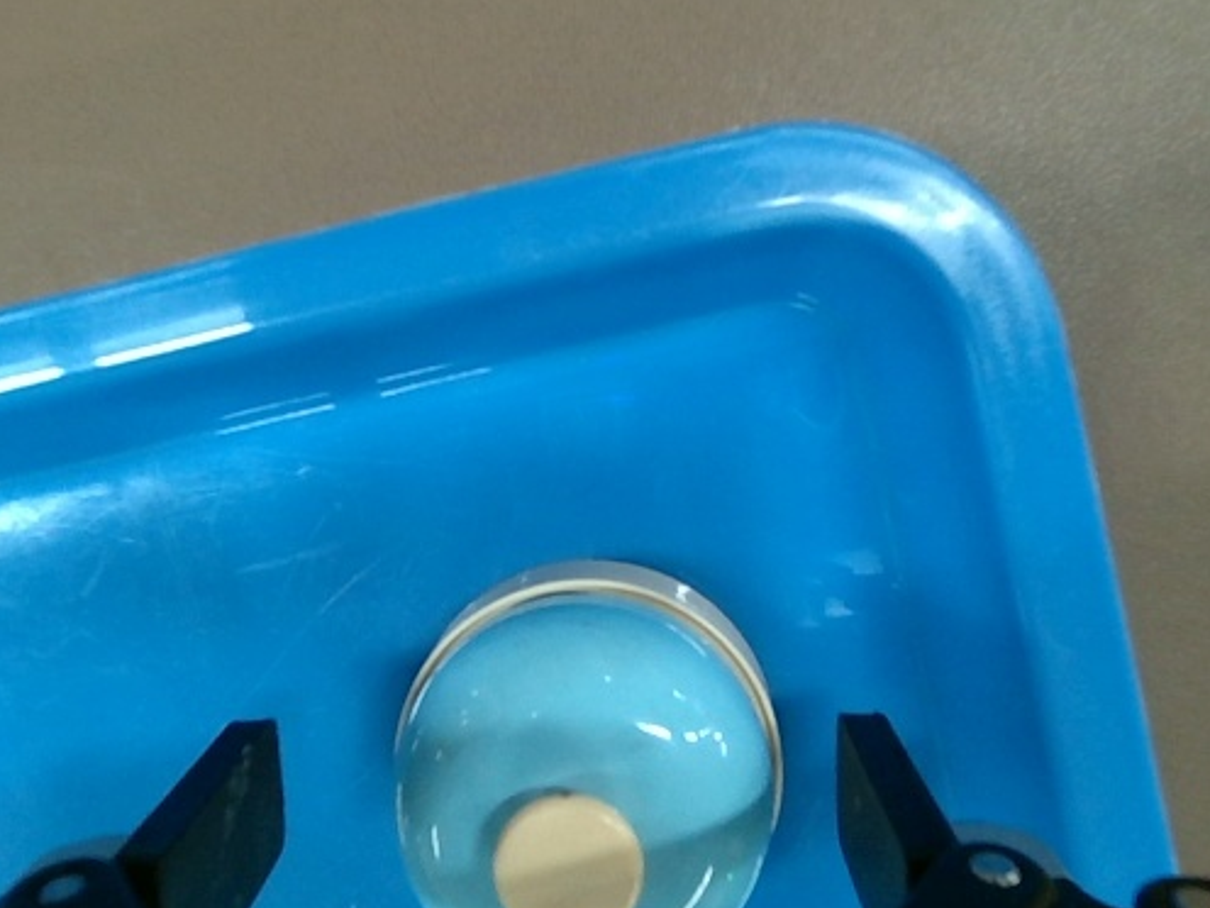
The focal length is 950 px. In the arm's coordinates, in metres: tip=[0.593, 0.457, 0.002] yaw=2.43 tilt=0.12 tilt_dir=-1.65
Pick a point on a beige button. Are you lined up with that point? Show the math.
Beige button: pixel (569, 855)
Spot straight below the gripper: (558, 733)
Gap right in the picture ≈ 0.006 m
Gap up in the picture ≈ -0.003 m
Picture right, in the arm's axes = (cos(yaw), sin(yaw)) = (cos(2.43), sin(2.43)) = (-0.757, 0.653)
Picture up, in the arm's axes = (-sin(yaw), cos(yaw)) = (-0.653, -0.757)
Move = gap right × picture right + gap up × picture up = 0.006 × (-0.757, 0.653) + (-0.003) × (-0.653, -0.757) = (-0.003, 0.006) m
New position = tip + move = (0.593, 0.457) + (-0.003, 0.006) = (0.590, 0.463) m
Distance to move = √((-0.003)² + 0.006²) = 0.007 m
Lined up (within 0.02 m)? 0.007 < 0.02, so yes
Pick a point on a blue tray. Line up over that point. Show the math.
Blue tray: pixel (152, 508)
Spot straight below the gripper: (558, 733)
Gap right in the picture ≈ -0.074 m
Gap up in the picture ≈ 0.039 m
Picture right, in the arm's axes = (cos(yaw), sin(yaw)) = (cos(2.43), sin(2.43)) = (-0.757, 0.653)
Picture up, in the arm's axes = (-sin(yaw), cos(yaw)) = (-0.653, -0.757)
Move = gap right × picture right + gap up × picture up = -0.074 × (-0.757, 0.653) + 0.039 × (-0.653, -0.757) = (0.031, -0.078) m
New position = tip + move = (0.593, 0.457) + (0.031, -0.078) = (0.624, 0.379) m
Distance to move = √(0.031² + (-0.078)²) = 0.084 m
Lined up before the move (within 0.02 m)? 0.084 ≥ 0.02, so no
